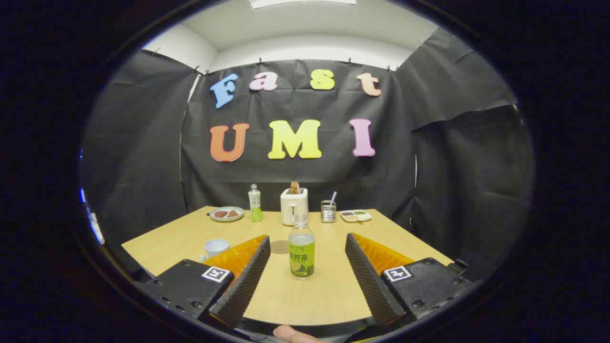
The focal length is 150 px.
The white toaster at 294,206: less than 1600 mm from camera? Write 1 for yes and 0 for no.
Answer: 1
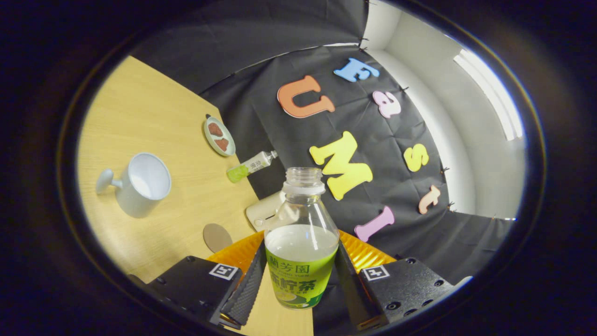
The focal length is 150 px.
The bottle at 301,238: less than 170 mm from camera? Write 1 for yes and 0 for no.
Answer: 1
